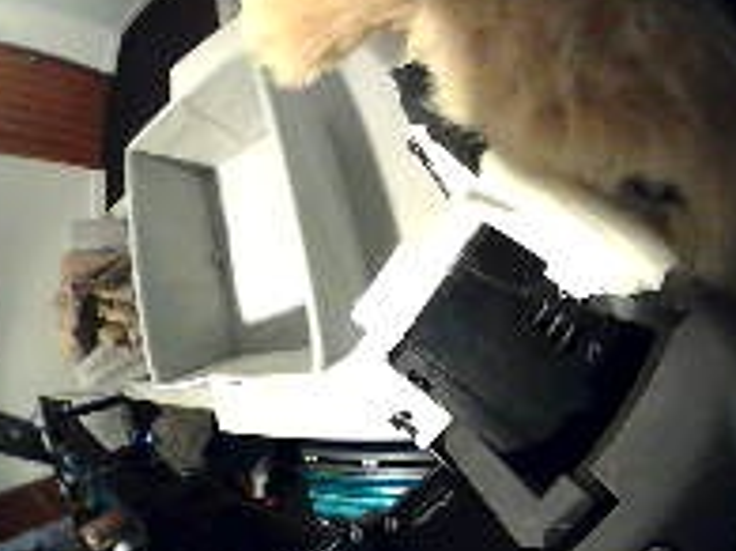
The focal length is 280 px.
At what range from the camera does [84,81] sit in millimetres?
1632

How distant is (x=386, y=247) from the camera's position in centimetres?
35.6

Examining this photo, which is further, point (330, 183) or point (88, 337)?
point (88, 337)

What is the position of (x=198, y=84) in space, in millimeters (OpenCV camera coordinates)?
(-176, -223, 249)

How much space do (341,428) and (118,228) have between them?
3.649ft

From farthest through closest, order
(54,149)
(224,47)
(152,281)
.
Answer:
(54,149)
(224,47)
(152,281)

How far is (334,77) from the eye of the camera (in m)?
0.38

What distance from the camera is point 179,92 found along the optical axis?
472 mm

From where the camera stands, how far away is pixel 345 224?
327 millimetres

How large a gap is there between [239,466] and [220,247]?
0.94 metres

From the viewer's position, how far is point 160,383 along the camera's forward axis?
256 mm

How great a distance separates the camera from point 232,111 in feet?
1.03

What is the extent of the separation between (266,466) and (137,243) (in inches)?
41.02

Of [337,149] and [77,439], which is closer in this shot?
[337,149]

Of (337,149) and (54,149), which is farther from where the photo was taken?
(54,149)

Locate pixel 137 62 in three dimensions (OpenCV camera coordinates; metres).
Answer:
(-2.108, -2.252, 1.824)

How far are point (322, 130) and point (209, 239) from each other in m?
0.24

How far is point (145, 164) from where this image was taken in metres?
0.31

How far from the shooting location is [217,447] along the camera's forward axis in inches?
40.68

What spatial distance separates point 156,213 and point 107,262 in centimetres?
73.7

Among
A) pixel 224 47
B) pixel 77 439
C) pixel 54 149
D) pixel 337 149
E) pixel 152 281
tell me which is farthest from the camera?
pixel 54 149

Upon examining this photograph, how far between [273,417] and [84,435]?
98.2cm

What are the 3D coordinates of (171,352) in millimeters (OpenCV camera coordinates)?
(-237, 94, 285)
